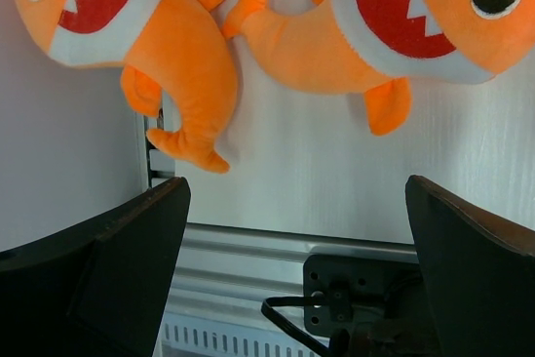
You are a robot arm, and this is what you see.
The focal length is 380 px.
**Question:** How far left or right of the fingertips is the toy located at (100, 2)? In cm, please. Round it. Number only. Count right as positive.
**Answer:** -14

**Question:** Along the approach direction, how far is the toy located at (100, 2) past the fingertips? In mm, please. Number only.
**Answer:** 156

